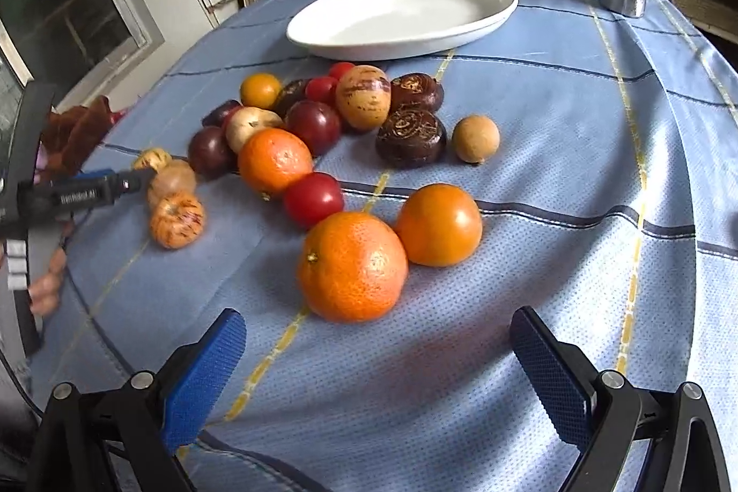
1. If the camera moved only as far as the orange @ (x=352, y=269) is away, would it still fall short of the tan fruit @ (x=477, y=133)?
Yes.
2. Suppose a depth-based mist overlay is applied to the picture. Which of the orange @ (x=352, y=269) or the tan fruit @ (x=477, y=133) would be hidden less by the mist?
The orange.
3. Would it be a mistake to describe the orange @ (x=352, y=269) as being to the left of the tan fruit @ (x=477, y=133) in this photo?
No.
4. If the tan fruit @ (x=477, y=133) tows the orange @ (x=352, y=269) behind it, which way is the pair heading in the image, right or left?
Right.
